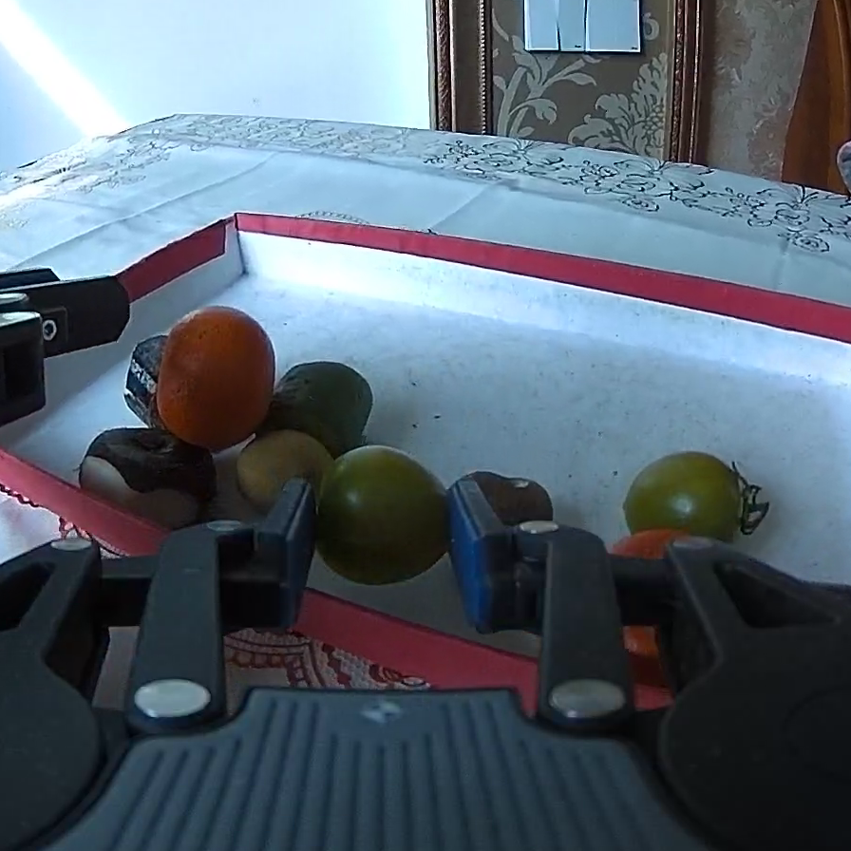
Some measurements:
1. Would pushing the green fruit located at (382, 512) toward the tangerine located at (213, 392) send it rightward in this image?
no
2. Which way, rightward or leftward in the camera's view, must the green fruit located at (382, 512) be slid to knock into the tangerine located at (213, 392)?
leftward
3. If a depth image from this camera shows near things brighter, would the green fruit located at (382, 512) appear darker than the tangerine located at (213, 392)?
no
